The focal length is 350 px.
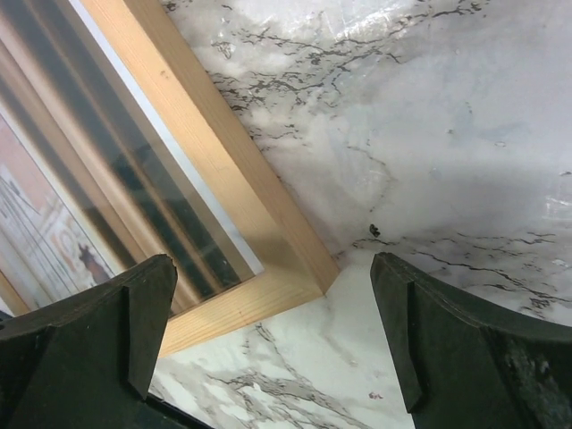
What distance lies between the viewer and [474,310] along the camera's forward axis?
0.084 m

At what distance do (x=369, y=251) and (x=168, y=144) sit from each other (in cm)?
10.8

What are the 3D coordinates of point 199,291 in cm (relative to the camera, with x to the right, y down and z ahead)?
(-5.0, 4.3, 19.9)

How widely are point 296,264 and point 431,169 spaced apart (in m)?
0.067

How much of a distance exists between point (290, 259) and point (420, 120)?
0.076 metres

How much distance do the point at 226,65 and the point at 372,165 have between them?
0.250 feet

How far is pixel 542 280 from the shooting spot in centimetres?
12.4

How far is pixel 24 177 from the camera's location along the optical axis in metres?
0.252

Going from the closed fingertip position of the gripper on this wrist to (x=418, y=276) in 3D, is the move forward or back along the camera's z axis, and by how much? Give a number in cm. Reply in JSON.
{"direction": "back", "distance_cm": 3.7}

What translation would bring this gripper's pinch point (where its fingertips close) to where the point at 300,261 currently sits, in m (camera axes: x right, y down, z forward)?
(0.011, 0.000, 0.002)

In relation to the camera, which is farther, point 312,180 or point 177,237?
point 177,237

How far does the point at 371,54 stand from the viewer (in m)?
0.123

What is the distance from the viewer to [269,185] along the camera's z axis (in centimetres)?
15.5

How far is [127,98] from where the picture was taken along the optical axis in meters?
0.173

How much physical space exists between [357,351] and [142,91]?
0.166m

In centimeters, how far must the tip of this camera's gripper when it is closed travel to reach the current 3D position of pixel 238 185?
3.6

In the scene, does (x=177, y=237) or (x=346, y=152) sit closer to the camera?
(x=346, y=152)

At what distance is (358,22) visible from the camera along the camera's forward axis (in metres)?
0.121

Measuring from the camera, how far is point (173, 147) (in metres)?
0.170

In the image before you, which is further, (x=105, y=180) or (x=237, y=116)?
(x=105, y=180)

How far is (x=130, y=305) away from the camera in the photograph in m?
0.107

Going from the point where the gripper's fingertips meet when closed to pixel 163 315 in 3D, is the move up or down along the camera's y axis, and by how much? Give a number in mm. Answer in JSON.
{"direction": "down", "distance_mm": 19}

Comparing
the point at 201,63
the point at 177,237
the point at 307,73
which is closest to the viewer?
the point at 307,73

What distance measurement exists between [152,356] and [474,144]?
0.440ft

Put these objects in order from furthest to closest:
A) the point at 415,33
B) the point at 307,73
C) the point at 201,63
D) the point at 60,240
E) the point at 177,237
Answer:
the point at 60,240 > the point at 177,237 > the point at 201,63 > the point at 307,73 > the point at 415,33

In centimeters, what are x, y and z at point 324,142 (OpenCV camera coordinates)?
(1.5, -3.0, 14.4)

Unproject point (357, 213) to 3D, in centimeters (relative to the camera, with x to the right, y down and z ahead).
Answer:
(2.9, -0.1, 14.9)
